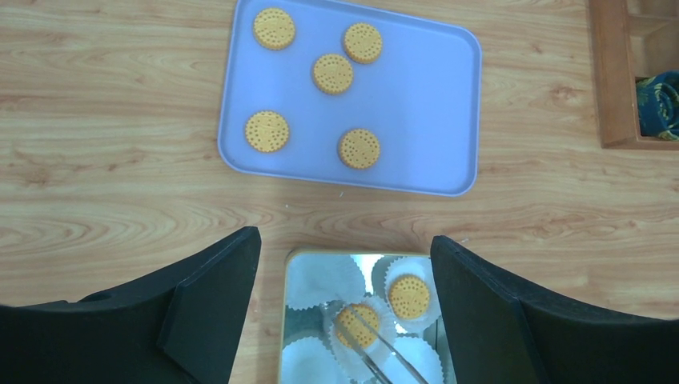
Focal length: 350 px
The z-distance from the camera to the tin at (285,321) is 14.3 in.
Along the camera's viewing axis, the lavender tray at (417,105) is 17.0 in out.
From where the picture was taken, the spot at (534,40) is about 18.8 in away.
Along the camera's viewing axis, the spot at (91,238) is 13.9 in out.
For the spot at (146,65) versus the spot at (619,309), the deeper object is the spot at (619,309).
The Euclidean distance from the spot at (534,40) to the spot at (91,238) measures 23.6 in.
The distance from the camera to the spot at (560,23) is 19.3 in.
